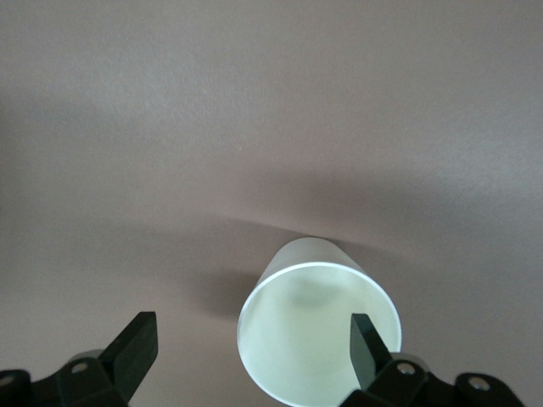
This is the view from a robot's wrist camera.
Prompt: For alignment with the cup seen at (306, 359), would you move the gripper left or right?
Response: right

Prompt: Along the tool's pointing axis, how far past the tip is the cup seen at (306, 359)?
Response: 0.020 meters

